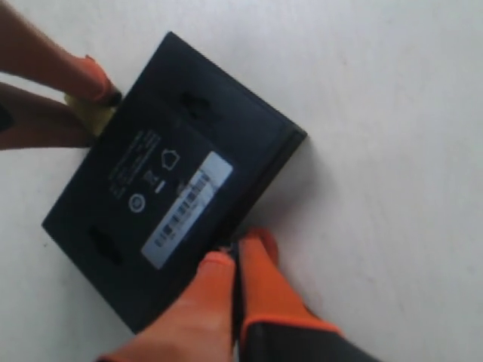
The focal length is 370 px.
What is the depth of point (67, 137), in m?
0.134
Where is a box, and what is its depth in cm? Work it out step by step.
Position in the image: (165, 188)
Edge pixels: (93, 285), (238, 82)
Size in the image = √((238 - 93)² + (285 - 82)²) = 249 px
Physical size ≈ 8.0 cm
Distance = focal length · physical size / size in the image = 370 · 8.0 / 249 = 11.9 cm
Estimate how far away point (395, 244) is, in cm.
12.1
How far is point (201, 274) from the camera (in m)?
0.090
